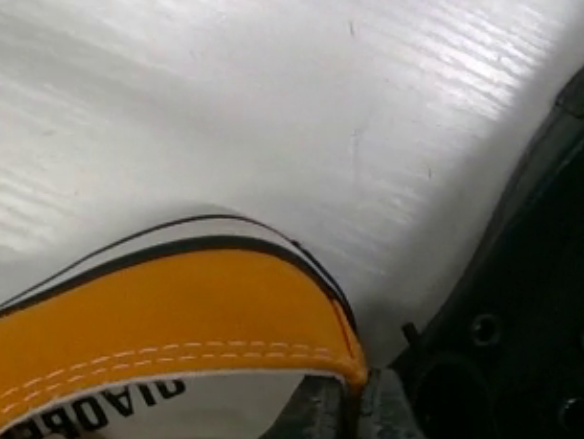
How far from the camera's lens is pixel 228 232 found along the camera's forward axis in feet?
0.620

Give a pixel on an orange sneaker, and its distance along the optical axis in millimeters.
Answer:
[56, 369], 168 millimeters

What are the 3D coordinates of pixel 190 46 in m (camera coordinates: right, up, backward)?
(-0.023, 0.040, -0.184)

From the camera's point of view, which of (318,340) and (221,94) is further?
(221,94)

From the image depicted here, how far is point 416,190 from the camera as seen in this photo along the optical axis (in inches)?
7.66

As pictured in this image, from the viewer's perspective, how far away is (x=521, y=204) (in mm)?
171

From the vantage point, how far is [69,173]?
18.8 centimetres

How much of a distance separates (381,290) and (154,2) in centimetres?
8.9

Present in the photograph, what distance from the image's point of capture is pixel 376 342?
203mm

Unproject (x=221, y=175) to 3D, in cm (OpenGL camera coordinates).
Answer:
(-1.7, 1.0, -19.0)

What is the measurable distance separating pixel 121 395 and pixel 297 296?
0.055 metres

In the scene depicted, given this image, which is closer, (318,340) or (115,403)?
(318,340)

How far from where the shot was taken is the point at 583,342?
0.151 meters

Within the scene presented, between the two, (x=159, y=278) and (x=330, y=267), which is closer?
(x=159, y=278)

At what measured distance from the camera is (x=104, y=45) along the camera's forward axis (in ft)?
0.598

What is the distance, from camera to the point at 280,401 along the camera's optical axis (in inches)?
7.49

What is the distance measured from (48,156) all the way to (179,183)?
0.030 m

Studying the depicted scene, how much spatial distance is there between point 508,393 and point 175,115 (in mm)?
101
